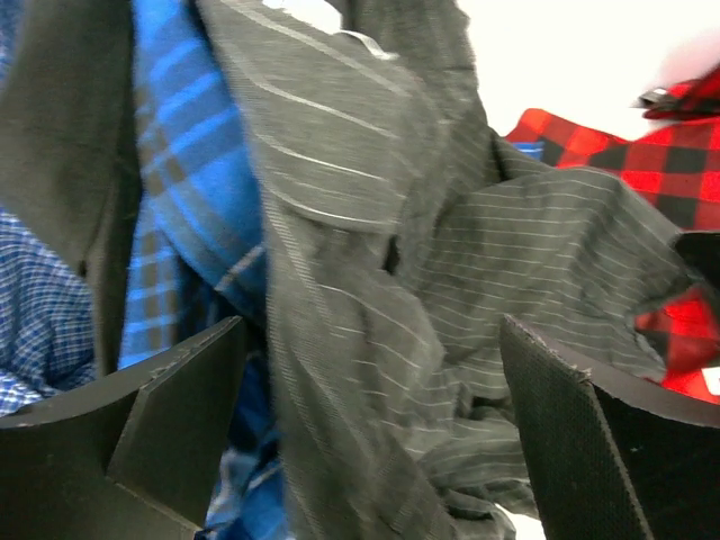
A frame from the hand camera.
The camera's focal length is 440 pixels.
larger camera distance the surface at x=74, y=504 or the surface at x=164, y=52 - The surface at x=164, y=52
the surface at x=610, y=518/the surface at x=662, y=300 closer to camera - The surface at x=610, y=518
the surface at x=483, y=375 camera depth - 391 mm
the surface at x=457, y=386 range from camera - 364 mm
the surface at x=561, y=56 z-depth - 554 mm
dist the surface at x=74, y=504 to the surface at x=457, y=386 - 326 mm
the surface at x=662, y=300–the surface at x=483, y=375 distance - 177 mm
